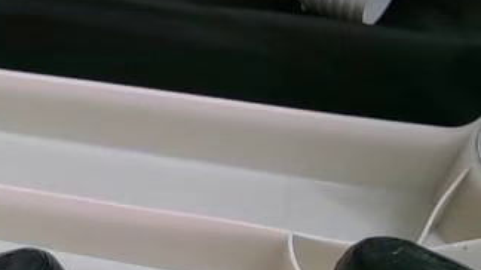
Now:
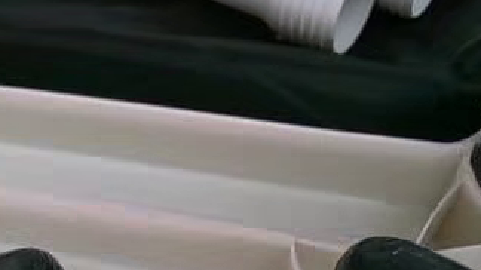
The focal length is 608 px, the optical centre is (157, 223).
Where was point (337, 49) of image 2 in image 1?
[366, 21]
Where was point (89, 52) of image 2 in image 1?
[106, 18]
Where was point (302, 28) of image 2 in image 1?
out of view
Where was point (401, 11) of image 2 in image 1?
out of view
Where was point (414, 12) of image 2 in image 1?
out of view
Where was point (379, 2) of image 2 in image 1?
out of view
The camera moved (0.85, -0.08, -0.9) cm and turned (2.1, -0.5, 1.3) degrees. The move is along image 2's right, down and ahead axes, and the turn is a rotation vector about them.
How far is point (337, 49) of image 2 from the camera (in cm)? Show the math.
In image 1: (366, 21)
Lens distortion: small
Corrected for the turn = (366, 21) rotated by (-2.1, 0.5, -1.3) degrees = (365, 40)
Parallax in x = 365 − 337 = 28 px
Pixels from centre = 365 − 157 = 208 px
Depth = (focal length × move right − pixels from centre × move ahead) ÷ parallax = (608 × 0.85 − 208 × (-0.9)) ÷ 28 = (516.8 − (-187.2)) ÷ 28 = 704 ÷ 28 = 25.1 cm
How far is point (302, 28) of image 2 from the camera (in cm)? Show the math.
In image 1: out of view, so can't triangulate
Depth by eye ≈ 25.2 cm
